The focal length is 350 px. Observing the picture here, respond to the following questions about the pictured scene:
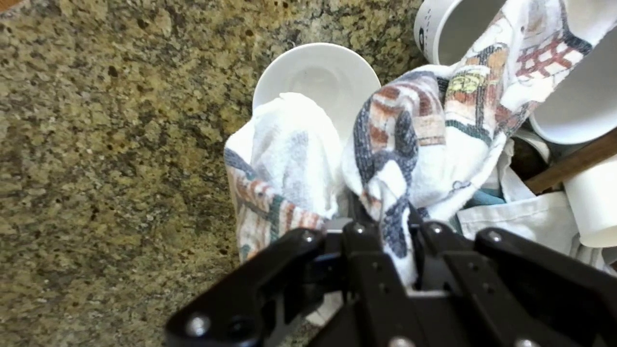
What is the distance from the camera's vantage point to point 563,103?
0.39 metres

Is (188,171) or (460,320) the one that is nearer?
(460,320)

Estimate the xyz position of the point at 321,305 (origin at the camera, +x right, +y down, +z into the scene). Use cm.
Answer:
(0.4, 4.8, 12.9)

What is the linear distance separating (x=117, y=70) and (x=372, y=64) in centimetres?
26.9

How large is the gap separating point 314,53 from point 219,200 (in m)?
0.23

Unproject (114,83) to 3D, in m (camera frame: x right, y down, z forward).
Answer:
(-0.207, -0.096, 0.373)

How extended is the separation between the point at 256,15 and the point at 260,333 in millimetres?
330

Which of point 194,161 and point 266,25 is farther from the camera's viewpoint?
point 194,161

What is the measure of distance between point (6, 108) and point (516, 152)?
55.7cm

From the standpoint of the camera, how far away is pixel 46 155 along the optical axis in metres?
0.41

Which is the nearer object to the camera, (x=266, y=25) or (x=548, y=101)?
(x=266, y=25)

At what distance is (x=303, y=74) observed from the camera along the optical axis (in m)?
0.36

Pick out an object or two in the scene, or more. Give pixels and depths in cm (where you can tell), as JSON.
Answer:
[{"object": "towel", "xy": [295, 144]}, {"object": "bowl", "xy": [320, 79], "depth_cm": 36.6}]

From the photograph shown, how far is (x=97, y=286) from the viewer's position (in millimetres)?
530

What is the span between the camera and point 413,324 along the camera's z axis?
0.07 m

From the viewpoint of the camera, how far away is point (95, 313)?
1.840 ft

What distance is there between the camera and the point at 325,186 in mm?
157

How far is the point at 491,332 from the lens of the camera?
73mm
